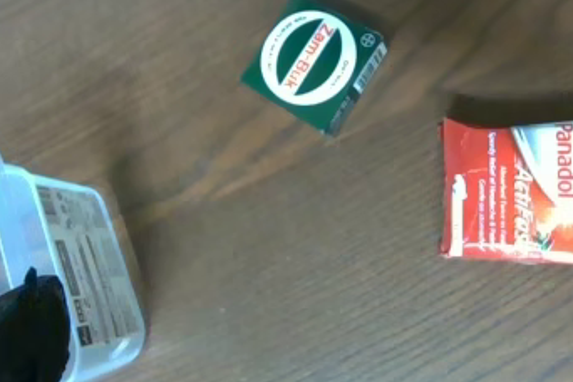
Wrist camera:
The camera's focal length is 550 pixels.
Determine the physical width of the small green box. Measure in centimeters. Roughly is fine. Leave out the unit. -> 6
Give the depth of the small green box relative to the camera. Measure in centimeters. Roughly is fine. Leave out the unit. -> 30
